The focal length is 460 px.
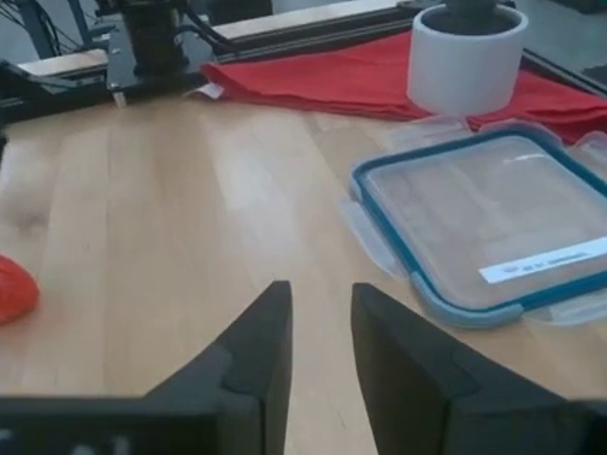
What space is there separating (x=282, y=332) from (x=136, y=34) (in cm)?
51.0

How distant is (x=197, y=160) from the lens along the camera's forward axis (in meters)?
0.415

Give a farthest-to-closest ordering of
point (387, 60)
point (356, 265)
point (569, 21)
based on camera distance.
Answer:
point (569, 21)
point (387, 60)
point (356, 265)

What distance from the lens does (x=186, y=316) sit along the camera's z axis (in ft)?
0.930

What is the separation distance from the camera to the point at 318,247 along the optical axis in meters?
0.322

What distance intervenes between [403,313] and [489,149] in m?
0.339

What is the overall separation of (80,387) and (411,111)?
358 millimetres

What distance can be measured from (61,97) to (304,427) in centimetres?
45.6

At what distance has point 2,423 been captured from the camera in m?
0.033

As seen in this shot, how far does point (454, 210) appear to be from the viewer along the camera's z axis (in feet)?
1.099

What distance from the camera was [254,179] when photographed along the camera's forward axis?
0.388m

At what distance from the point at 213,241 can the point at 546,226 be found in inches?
9.05

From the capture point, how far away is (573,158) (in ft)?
1.185

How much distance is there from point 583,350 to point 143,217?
30.5cm

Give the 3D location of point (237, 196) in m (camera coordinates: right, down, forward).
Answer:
(-0.054, -0.025, 0.373)

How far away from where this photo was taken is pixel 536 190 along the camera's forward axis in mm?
344

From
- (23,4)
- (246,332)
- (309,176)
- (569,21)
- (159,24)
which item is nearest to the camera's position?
(246,332)

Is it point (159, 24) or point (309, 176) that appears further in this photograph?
point (159, 24)

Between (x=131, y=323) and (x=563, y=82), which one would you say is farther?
(x=563, y=82)

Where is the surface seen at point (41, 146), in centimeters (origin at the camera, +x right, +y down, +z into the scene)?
(-26.6, -8.2, 45.6)

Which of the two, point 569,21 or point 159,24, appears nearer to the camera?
point 159,24

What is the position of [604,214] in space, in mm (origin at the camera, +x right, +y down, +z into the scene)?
(204, -9, 320)

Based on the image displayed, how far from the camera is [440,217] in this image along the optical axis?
33.1 cm
